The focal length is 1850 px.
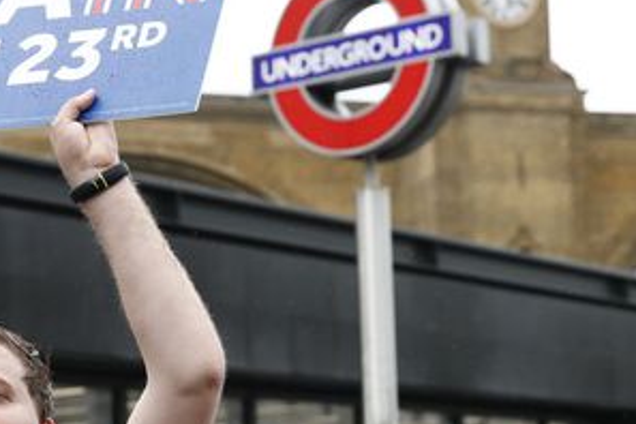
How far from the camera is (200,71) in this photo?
2789mm

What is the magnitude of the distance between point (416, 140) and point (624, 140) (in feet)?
89.5

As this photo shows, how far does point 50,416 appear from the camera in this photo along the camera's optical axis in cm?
288

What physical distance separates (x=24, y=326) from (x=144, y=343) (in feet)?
29.0

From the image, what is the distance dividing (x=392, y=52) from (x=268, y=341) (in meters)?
2.95

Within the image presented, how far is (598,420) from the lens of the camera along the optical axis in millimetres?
17354

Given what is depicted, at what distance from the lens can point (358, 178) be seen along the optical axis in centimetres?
3587

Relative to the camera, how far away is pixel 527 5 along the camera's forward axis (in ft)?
119

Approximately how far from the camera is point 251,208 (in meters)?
13.2

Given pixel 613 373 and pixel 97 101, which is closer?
pixel 97 101

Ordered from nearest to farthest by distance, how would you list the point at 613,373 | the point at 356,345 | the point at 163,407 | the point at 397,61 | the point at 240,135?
the point at 163,407 → the point at 397,61 → the point at 356,345 → the point at 613,373 → the point at 240,135

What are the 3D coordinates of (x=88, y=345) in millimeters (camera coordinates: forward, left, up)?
(11564, 1437, -839)

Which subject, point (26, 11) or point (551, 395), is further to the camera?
point (551, 395)

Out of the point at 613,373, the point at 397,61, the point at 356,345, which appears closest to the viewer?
the point at 397,61

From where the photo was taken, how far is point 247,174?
1366 inches

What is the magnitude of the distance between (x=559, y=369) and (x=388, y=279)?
622cm

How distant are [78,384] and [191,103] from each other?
966 cm

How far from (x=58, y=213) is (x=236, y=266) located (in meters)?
1.79

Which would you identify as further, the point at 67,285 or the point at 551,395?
the point at 551,395

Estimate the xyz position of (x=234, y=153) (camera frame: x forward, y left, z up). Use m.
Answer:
(34.81, 1.57, 1.11)

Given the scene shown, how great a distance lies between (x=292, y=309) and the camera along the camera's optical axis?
44.1 feet

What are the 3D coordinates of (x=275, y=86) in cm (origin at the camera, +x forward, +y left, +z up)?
(1153, 27, 78)

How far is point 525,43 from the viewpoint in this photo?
119 ft
